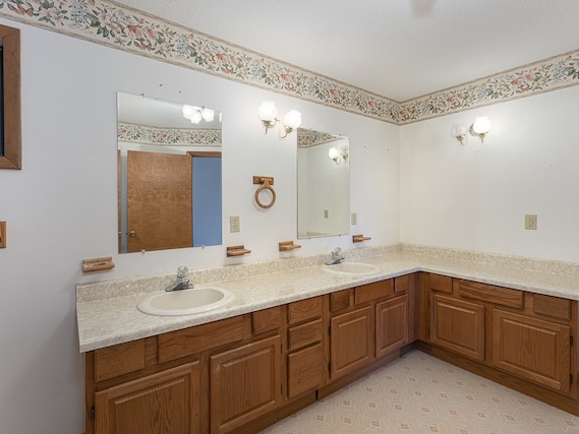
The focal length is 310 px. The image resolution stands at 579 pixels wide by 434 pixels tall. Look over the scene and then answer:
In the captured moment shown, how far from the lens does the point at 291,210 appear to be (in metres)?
2.43

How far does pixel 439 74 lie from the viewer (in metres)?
2.53

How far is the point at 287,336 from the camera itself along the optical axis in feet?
5.87

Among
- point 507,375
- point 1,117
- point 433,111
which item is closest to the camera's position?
point 1,117

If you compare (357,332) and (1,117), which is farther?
(357,332)

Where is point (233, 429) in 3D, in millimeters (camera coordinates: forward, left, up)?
(1612, 290, -1108)

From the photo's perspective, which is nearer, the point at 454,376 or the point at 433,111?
the point at 454,376

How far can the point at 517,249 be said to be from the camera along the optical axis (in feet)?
8.01

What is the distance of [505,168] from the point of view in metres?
2.50

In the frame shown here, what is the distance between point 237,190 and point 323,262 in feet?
3.21

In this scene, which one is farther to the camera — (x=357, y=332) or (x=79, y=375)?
(x=357, y=332)

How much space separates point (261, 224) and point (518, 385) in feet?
6.98

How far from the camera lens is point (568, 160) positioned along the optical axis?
2181 mm

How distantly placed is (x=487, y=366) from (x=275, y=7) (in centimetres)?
279

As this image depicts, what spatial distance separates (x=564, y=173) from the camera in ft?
7.22

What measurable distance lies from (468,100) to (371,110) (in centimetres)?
84

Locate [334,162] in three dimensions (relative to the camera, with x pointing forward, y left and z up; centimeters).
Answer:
(272, -40, 49)

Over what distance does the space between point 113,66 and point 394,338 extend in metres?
2.64

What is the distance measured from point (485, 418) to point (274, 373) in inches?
52.6

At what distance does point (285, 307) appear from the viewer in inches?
69.4

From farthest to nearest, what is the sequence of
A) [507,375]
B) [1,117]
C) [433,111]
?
[433,111], [507,375], [1,117]

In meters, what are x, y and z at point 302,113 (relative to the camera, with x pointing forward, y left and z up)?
(2.49, -0.11, 0.84)

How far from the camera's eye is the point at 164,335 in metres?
1.36
